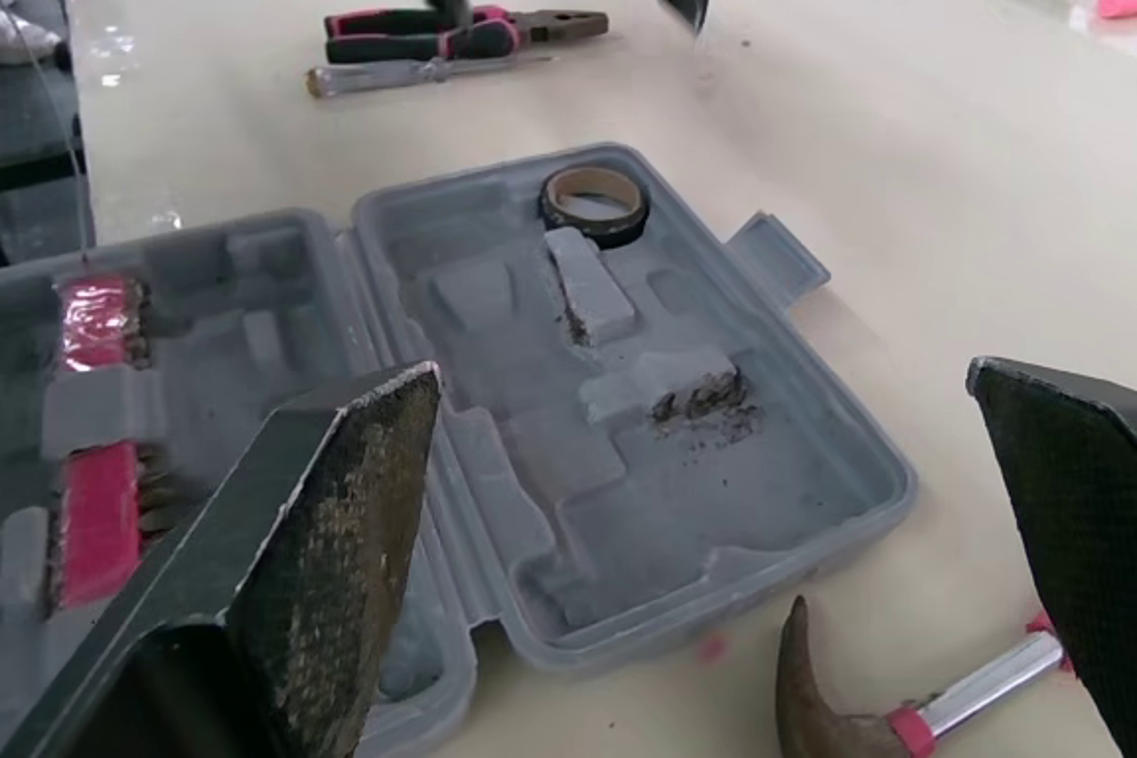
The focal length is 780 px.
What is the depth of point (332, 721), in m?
0.067
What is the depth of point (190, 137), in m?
0.361
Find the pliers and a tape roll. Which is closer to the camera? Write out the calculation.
Pliers: at (362, 34), depth ≈ 39.6 cm
Tape roll: at (577, 182), depth ≈ 31.1 cm
Compare the depths: 31.1 < 39.6
Answer: tape roll
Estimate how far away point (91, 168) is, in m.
0.339
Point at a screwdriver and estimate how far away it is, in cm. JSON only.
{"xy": [326, 81], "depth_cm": 38.7}
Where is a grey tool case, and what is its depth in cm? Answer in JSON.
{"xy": [652, 458], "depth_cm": 23.1}
